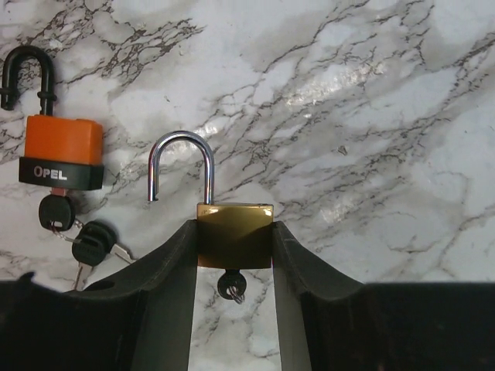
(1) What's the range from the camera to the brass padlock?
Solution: About 141 mm from the camera.
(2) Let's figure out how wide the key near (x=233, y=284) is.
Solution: Maybe 15 mm.
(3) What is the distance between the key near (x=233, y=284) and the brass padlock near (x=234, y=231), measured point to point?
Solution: That's roughly 29 mm.
